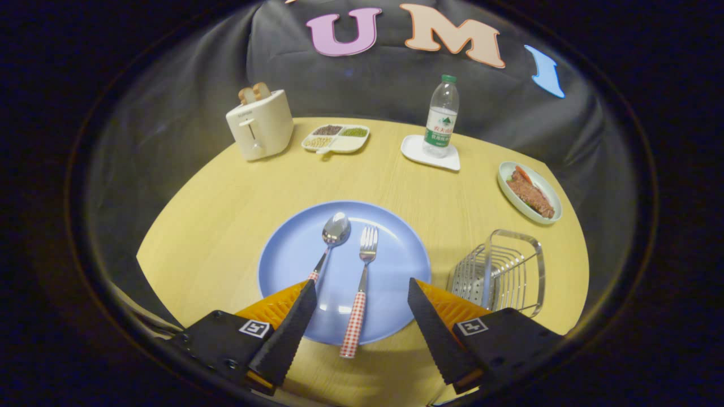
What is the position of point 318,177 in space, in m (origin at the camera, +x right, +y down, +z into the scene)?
(-0.093, -0.078, 0.357)

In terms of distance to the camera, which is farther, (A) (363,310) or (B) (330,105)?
(B) (330,105)

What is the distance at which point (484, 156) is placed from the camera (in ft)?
1.335

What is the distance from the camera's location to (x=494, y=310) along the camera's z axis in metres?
0.168

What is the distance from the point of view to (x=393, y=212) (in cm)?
29.2

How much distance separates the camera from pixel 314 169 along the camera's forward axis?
37.4cm

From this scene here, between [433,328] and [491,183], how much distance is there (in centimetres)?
37.3

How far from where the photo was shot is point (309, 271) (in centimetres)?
21.8

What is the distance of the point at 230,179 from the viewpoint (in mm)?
372

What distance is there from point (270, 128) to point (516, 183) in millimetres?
566

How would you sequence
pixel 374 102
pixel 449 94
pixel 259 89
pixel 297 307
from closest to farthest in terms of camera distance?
pixel 297 307 → pixel 449 94 → pixel 259 89 → pixel 374 102

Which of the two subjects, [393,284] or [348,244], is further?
[348,244]

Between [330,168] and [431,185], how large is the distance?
0.208 metres

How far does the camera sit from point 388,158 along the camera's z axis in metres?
0.392

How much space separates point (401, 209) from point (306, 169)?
8.84 inches

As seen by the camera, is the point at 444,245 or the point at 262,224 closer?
the point at 444,245

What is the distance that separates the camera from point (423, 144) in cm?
39.5

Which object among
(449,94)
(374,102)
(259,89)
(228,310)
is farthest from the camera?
(374,102)

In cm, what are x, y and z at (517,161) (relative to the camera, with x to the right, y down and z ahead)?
(46.8, -17.5, 40.3)

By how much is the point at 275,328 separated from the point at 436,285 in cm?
20.1

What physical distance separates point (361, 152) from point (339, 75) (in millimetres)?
370

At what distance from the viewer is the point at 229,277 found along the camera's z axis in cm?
21.1

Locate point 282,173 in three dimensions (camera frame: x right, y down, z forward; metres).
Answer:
(-0.182, -0.094, 0.372)
